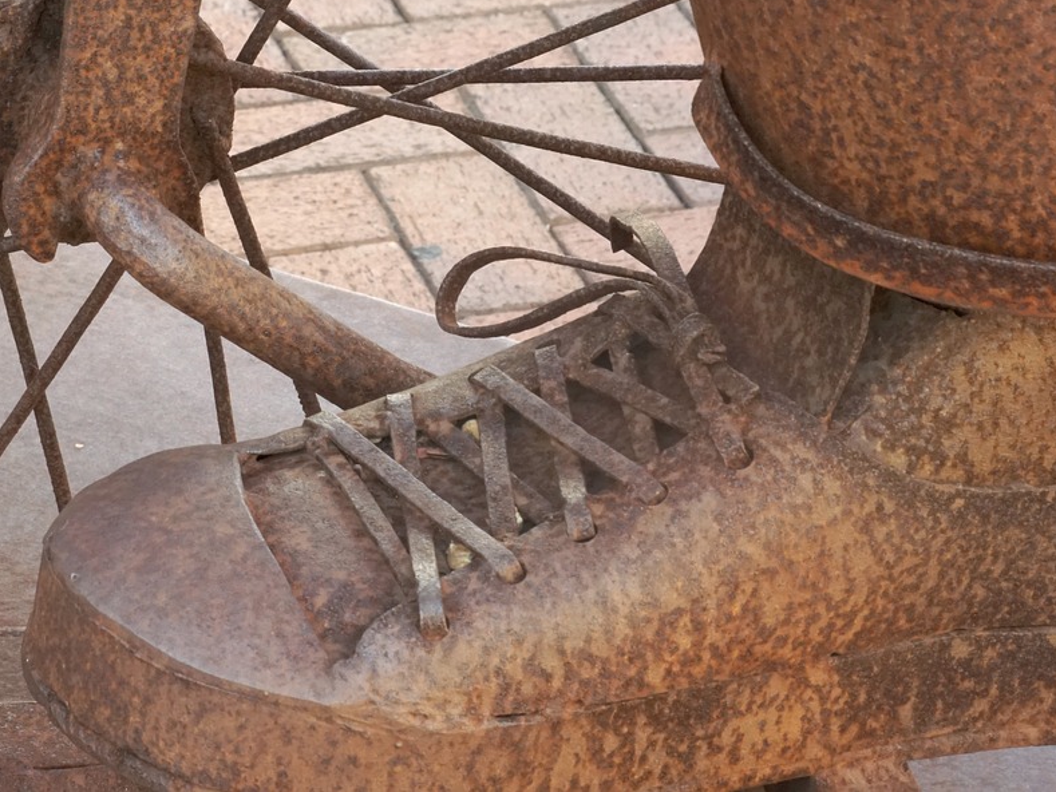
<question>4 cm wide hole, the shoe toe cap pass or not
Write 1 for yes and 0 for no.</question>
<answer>0</answer>
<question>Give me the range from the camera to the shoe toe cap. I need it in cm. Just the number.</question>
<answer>100.8</answer>
